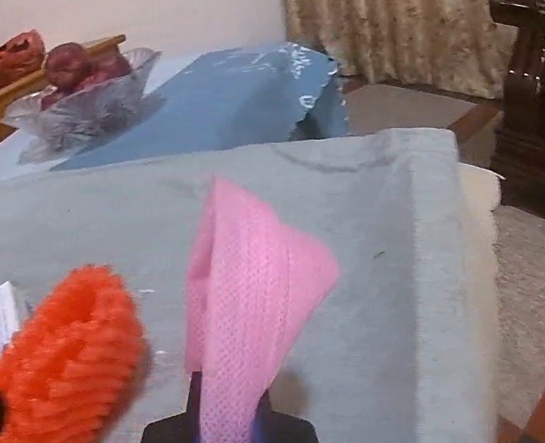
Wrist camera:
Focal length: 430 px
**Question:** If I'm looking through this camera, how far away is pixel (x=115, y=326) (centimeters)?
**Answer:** I'd say 17.3 centimeters.

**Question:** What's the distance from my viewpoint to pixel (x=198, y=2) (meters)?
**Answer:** Depth: 1.931 meters.

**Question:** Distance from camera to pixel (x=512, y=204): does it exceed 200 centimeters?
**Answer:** No

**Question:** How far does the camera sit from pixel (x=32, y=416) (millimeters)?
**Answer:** It's roughly 138 millimeters from the lens.

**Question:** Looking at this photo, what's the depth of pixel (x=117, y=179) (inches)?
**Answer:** The camera is 15.7 inches from pixel (x=117, y=179).

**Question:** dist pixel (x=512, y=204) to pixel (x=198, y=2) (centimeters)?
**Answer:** They're about 167.1 centimeters apart.

